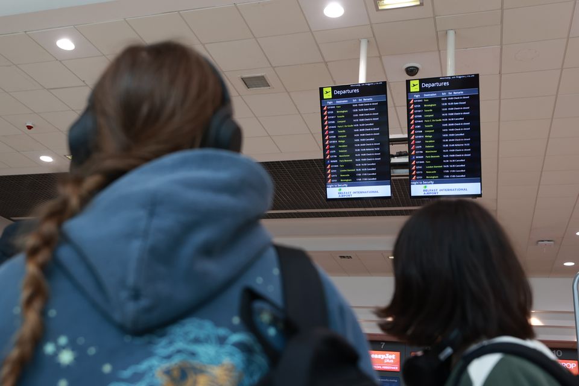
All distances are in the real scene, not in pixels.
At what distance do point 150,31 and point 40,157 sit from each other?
11.5 ft

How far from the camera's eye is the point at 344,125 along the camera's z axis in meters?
4.06

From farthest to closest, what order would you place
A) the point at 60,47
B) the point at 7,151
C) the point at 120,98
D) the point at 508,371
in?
the point at 7,151
the point at 60,47
the point at 508,371
the point at 120,98

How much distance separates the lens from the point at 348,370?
0.62 metres

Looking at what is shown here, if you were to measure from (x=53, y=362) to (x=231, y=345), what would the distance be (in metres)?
0.20

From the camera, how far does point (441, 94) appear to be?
392 centimetres

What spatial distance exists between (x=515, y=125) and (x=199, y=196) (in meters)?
5.38

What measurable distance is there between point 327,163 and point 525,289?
291 cm

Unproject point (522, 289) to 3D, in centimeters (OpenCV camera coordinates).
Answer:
(50, 21, 124)

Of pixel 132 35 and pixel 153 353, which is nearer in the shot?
pixel 153 353

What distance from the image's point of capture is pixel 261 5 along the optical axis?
13.0ft

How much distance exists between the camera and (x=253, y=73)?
4816mm

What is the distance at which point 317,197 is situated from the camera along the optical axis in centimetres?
840

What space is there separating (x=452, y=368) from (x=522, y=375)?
0.23 meters

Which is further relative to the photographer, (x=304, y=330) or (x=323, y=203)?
(x=323, y=203)

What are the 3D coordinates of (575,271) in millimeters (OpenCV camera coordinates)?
(5393, 1475, 10891)

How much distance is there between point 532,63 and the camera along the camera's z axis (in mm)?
4484

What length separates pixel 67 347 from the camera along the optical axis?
0.64 m

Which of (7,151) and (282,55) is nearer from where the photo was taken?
(282,55)

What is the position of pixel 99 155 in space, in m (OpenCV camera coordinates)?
(-0.24, -0.05, 0.72)

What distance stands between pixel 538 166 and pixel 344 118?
332 cm

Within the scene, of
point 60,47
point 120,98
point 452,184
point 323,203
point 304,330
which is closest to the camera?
point 304,330

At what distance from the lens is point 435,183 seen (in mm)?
3875
